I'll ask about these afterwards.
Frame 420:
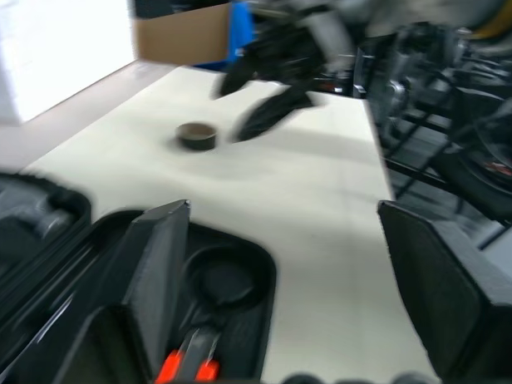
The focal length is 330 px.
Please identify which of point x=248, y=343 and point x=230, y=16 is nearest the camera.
point x=248, y=343

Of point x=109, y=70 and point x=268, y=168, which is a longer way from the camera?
point x=109, y=70

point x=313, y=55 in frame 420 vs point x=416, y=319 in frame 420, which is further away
point x=313, y=55 in frame 420

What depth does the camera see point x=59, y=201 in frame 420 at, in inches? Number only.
10.0

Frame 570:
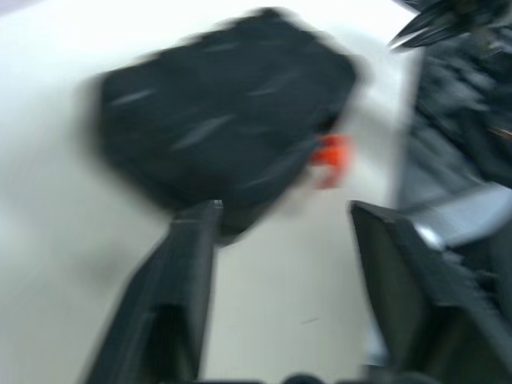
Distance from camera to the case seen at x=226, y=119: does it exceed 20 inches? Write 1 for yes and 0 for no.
0

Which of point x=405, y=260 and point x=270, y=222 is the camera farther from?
point x=270, y=222

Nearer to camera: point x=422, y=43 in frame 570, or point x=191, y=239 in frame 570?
point x=191, y=239 in frame 570

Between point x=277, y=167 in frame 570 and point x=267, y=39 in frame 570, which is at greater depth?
point x=267, y=39 in frame 570

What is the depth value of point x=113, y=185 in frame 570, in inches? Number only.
8.3

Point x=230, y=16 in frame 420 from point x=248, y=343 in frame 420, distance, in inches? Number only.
32.9

